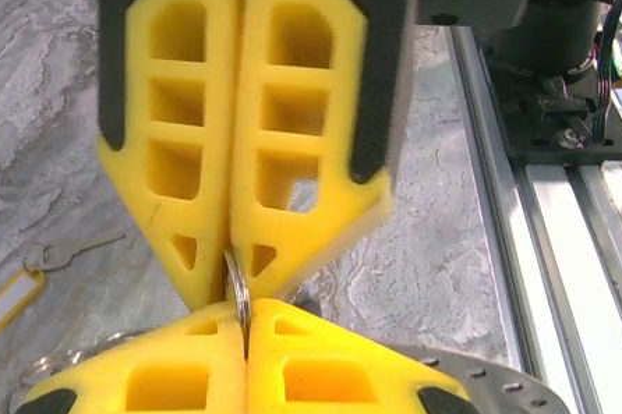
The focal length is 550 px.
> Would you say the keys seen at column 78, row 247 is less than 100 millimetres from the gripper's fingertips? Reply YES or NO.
NO
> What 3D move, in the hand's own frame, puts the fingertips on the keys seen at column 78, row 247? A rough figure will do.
10 centimetres to the left, 14 centimetres down, 20 centimetres forward
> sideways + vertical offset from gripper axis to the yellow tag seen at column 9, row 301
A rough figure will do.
13 centimetres to the left, 15 centimetres down
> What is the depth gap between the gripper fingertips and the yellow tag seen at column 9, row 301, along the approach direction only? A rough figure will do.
17 centimetres
